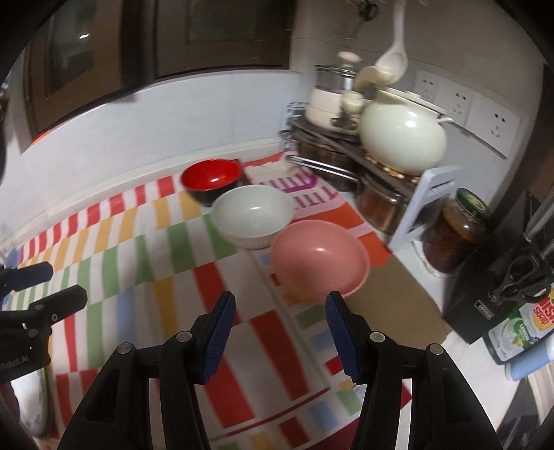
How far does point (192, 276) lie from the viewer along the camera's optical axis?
0.30m

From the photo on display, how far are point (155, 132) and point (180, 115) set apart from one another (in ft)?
0.23

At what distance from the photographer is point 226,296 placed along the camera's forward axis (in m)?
0.11

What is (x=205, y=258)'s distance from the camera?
0.32m

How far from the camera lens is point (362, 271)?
261 millimetres

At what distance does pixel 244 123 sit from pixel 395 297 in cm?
50.1

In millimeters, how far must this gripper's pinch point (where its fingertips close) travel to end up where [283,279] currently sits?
132

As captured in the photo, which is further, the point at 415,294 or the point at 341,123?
the point at 341,123

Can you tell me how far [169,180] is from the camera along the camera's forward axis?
0.44 m

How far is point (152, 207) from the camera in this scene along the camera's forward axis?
15.83 inches

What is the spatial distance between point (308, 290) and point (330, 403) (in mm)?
153

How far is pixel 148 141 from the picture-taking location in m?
0.39

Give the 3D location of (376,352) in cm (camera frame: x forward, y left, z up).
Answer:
(6.5, -3.6, -4.2)

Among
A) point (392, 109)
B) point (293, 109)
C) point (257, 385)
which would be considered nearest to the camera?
point (257, 385)

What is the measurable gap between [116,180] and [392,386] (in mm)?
588

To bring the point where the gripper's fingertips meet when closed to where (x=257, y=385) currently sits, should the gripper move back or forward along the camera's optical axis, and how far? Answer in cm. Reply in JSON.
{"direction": "forward", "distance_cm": 7.0}

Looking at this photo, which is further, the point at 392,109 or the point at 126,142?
the point at 126,142

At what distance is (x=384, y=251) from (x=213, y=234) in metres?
0.30

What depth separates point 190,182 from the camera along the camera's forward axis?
395 mm

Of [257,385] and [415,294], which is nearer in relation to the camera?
[257,385]

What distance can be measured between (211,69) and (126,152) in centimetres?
28.7

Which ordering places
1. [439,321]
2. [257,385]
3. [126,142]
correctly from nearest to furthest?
[257,385]
[439,321]
[126,142]

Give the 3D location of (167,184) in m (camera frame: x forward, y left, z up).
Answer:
(0.438, 0.264, 0.126)

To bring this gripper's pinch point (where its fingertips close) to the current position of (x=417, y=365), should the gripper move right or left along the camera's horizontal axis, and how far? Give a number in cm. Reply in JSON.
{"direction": "right", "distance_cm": 5.2}

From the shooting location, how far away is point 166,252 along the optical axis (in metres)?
0.32

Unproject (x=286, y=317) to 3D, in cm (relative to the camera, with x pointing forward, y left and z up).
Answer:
(26.2, -0.8, -10.3)

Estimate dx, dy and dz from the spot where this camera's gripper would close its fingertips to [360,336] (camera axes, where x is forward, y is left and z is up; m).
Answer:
(-0.053, -0.032, -0.003)
